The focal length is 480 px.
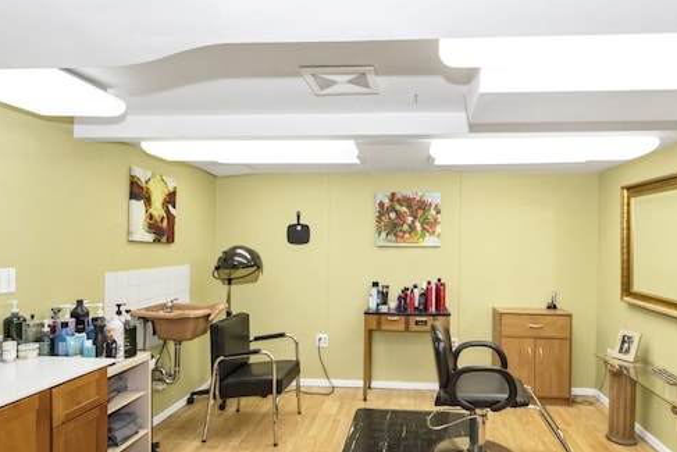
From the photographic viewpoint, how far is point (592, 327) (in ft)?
14.2

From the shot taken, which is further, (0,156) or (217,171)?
(217,171)

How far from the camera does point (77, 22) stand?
4.30 ft

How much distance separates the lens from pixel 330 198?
467 cm

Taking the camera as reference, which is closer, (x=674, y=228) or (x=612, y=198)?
(x=674, y=228)

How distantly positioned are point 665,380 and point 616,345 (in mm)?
843

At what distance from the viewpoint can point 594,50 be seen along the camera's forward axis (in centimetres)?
173

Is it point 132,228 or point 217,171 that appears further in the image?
point 217,171

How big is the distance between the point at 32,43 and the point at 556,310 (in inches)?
163

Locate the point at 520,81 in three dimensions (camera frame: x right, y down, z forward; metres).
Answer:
(0.71, -0.56, 1.87)

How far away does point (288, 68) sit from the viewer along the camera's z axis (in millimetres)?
2070

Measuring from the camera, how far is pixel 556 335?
3996mm

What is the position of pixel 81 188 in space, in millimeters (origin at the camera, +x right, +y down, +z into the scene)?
(-1527, -221, 2893)

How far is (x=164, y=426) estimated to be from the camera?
3622 mm

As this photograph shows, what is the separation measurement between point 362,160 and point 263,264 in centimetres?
157

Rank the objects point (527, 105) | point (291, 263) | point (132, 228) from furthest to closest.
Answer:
point (291, 263) > point (132, 228) > point (527, 105)

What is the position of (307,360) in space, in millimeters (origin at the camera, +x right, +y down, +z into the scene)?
(-298, 1326, 4668)

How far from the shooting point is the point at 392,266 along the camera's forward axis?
4.60 meters

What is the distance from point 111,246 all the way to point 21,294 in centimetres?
73

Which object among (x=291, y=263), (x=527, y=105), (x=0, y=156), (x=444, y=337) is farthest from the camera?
(x=291, y=263)

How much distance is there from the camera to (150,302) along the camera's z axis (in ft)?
11.7

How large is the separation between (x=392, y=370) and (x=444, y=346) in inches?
77.5

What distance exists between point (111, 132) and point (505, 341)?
337 centimetres
